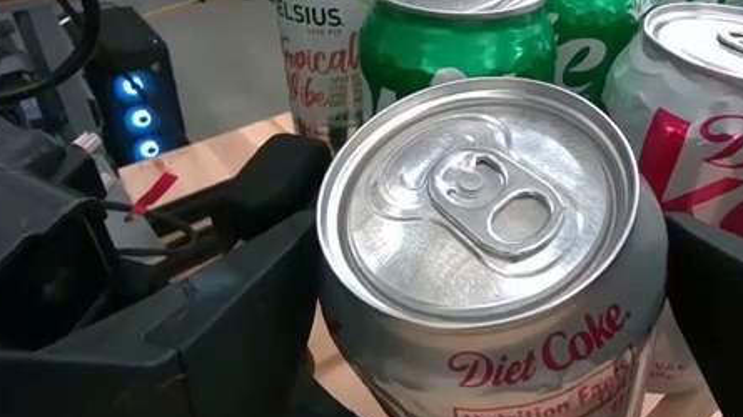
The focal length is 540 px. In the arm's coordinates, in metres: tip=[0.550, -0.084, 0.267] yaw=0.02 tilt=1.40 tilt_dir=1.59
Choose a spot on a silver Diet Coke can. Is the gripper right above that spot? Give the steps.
Silver Diet Coke can: at (490, 269)
Spot straight below the gripper: (504, 240)
Error right in the picture ≈ -0.004 m
Error up in the picture ≈ -0.020 m
Picture right, in the arm's axes = (cos(yaw), sin(yaw)) = (cos(0.02), sin(0.02)) = (1.000, 0.020)
Picture up, in the arm's axes = (-sin(yaw), cos(yaw)) = (-0.020, 1.000)
Move = error right × picture right + error up × picture up = -0.004 × (1.000, 0.020) + (-0.020) × (-0.020, 1.000) = (-0.004, -0.020) m
Goal = tip + move = (0.550, -0.084) + (-0.004, -0.020) = (0.546, -0.104) m
Length of the move = √((-0.004)² + (-0.020)²) = 0.02040 m
Lined up (within 0.02 m)? 0.02040 ≥ 0.02, so no
